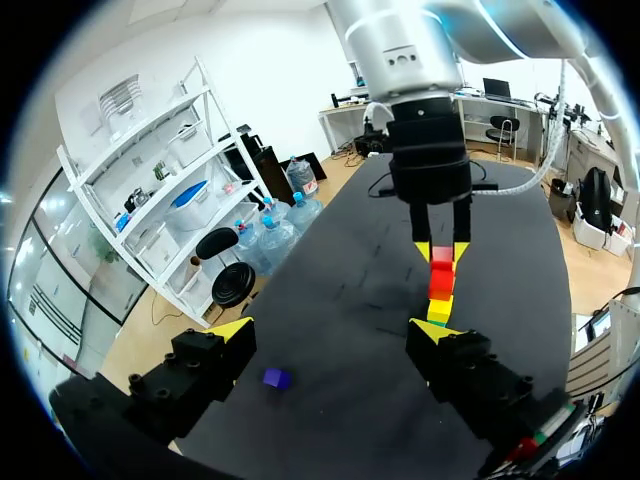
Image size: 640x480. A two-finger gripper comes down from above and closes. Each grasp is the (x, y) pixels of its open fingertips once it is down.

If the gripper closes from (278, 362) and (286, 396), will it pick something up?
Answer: Yes

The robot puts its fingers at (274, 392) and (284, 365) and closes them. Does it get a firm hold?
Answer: Yes

